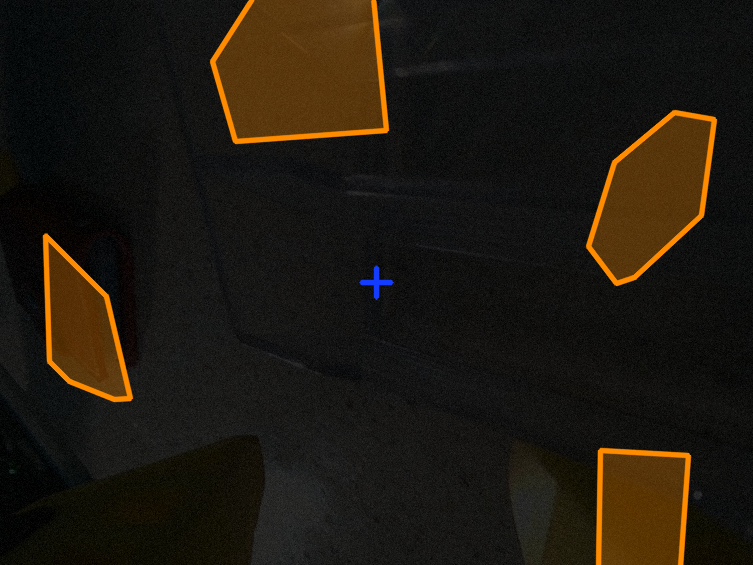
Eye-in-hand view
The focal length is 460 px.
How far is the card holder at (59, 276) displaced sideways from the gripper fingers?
left 5.7 inches

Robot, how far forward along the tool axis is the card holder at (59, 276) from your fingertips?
roughly 4.6 inches

